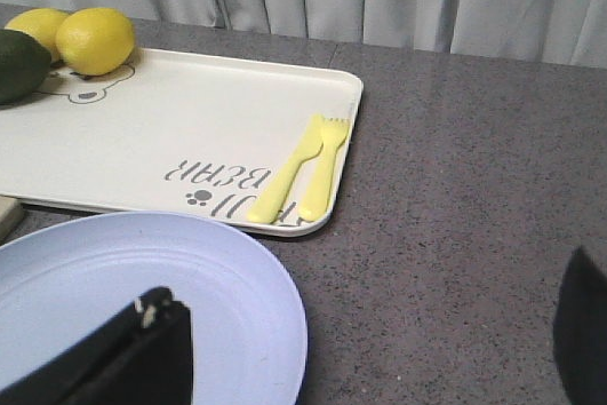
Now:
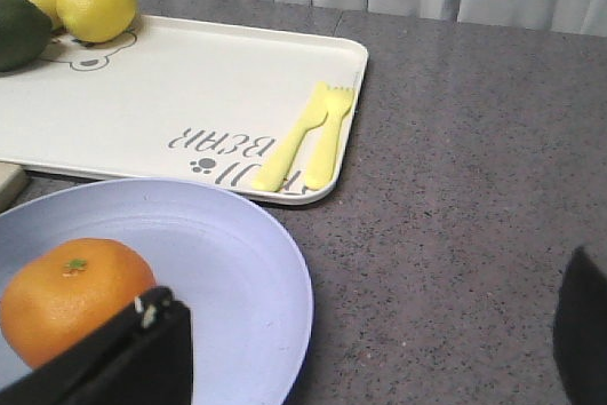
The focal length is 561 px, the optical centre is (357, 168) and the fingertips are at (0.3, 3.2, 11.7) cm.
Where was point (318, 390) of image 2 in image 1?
out of view
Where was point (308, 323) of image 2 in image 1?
[302, 357]
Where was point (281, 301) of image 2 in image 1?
[275, 335]
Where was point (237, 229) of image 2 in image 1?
[231, 262]
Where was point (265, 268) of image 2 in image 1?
[260, 301]
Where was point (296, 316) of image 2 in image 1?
[290, 350]
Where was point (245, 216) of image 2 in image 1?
[239, 249]
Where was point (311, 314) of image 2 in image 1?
[305, 347]
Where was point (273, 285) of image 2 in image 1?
[268, 318]
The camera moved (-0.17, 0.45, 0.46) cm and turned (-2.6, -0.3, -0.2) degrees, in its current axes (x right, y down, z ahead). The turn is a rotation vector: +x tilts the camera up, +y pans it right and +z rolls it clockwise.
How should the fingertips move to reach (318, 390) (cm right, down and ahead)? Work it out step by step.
Match in image 1: out of view, so can't triangulate
Estimated depth ≈ 30.9 cm
Right of the camera = (x − centre x) × depth / focal length = (318 − 357) × 30.9 / 561 = -2.1 cm
Down from the camera = (y − centre y) × depth / focal length = (390 − 168) × 30.9 / 561 = 12.2 cm
Offset = (right, down, depth) − fingertips = (-2.1, 12.2, 30.9) − (0.3, 3.2, 11.7) = (-2.4, 9.0, 19.2) cm
Between the fingers? no
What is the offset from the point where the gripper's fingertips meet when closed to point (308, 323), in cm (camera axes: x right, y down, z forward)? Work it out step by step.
Match in image 1: (302, 357)
Lens distortion: small
Corrected for the turn = (302, 357) rotated by (2.6, 0.3, 0.2) degrees = (305, 329)
Parallax in y = 329 − 323 = 6 px, too small to triangulate
Estimated depth ≈ 30.4 cm
Right of the camera = (x − centre x) × depth / focal length = (308 − 357) × 30.4 / 561 = -2.7 cm
Down from the camera = (y − centre y) × depth / focal length = (323 − 168) × 30.4 / 561 = 8.4 cm
Offset = (right, down, depth) − fingertips = (-2.7, 8.4, 30.4) − (0.3, 3.2, 11.7) = (-3.0, 5.2, 18.7) cm
Between the fingers? no
